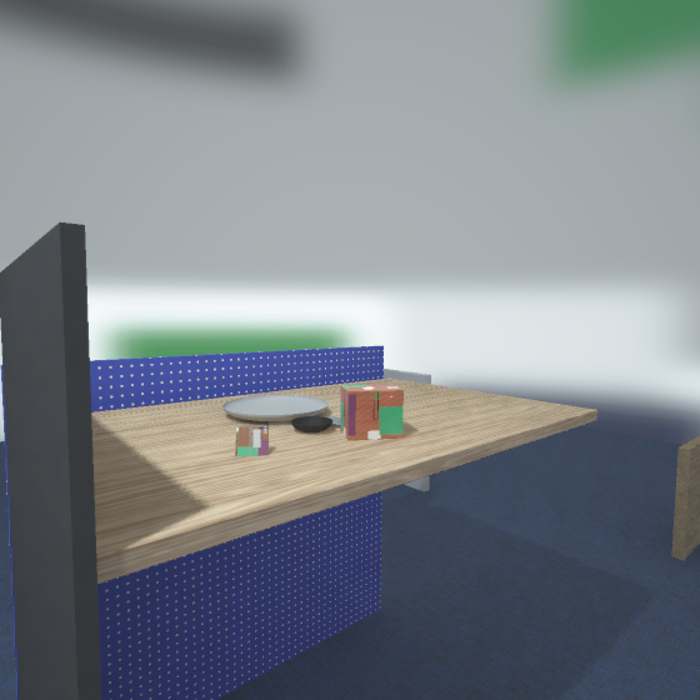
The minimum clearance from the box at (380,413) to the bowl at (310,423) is 0.6 inches.
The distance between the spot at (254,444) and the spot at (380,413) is 9.7 inches.
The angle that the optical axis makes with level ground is 4°.
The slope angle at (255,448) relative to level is 56°.
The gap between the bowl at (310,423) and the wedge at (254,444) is 4.4 inches.
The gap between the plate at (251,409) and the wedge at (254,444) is 6.8 inches.
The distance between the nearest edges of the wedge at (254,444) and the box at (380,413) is 6.1 inches.
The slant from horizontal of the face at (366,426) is 90°.
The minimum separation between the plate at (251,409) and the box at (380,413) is 3.8 inches.
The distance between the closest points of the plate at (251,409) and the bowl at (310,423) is 0.6 inches.
